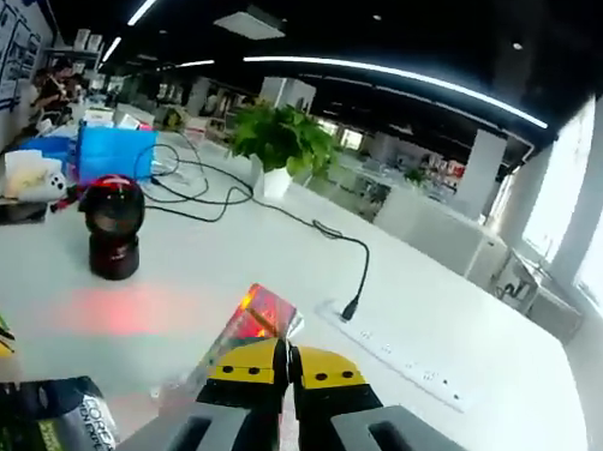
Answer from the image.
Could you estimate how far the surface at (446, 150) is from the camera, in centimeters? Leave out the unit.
462.4

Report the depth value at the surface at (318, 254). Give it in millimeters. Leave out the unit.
567

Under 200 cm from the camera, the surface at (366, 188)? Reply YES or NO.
NO.

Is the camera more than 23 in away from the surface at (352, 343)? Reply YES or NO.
NO.

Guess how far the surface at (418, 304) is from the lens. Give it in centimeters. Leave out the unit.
49.3

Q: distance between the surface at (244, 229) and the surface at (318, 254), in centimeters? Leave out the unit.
17.6

